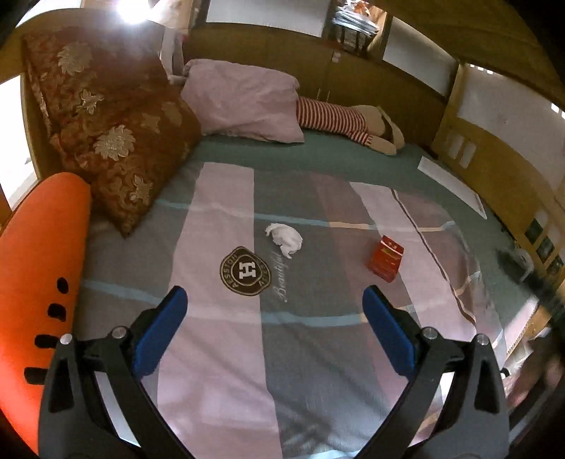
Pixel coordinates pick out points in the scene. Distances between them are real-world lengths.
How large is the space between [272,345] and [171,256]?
19.5 centimetres

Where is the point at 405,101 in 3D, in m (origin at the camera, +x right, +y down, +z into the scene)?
(0.928, -0.891, 1.129)

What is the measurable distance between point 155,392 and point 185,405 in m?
0.037

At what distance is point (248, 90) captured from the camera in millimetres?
699

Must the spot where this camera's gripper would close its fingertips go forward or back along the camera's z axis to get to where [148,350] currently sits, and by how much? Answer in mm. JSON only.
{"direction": "back", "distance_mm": 66}

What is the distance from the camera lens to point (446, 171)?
42.55 inches

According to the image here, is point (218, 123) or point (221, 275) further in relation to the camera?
point (218, 123)

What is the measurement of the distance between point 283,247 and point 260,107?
0.581 meters

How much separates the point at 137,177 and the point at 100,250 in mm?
140

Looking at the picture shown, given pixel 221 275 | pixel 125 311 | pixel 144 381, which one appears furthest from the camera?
pixel 221 275

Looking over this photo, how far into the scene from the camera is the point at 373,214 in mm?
492

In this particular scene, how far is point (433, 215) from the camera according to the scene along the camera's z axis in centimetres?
54.5

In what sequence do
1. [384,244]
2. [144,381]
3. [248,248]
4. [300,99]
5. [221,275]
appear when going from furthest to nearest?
1. [300,99]
2. [384,244]
3. [248,248]
4. [221,275]
5. [144,381]

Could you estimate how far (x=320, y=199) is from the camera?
494 mm

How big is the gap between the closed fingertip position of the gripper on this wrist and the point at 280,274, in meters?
0.196

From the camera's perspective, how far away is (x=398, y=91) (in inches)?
42.66

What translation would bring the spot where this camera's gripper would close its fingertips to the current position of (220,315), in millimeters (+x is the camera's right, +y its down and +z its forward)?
(-68, 77, 125)

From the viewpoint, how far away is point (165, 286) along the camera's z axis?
0.872 feet

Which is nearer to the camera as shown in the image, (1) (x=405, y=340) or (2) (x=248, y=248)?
(1) (x=405, y=340)

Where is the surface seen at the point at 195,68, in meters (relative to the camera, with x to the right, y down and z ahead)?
(-0.302, -0.610, 0.626)

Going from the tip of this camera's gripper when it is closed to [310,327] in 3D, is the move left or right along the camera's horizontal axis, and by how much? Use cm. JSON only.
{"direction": "right", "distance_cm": 4.8}

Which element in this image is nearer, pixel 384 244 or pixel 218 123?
pixel 384 244

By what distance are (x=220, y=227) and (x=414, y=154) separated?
1315 mm

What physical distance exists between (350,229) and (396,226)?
14.9 centimetres

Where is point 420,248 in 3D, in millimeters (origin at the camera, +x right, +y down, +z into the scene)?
(350, 48, 435)

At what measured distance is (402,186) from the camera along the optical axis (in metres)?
0.677

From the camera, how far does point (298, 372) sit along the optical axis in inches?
8.51
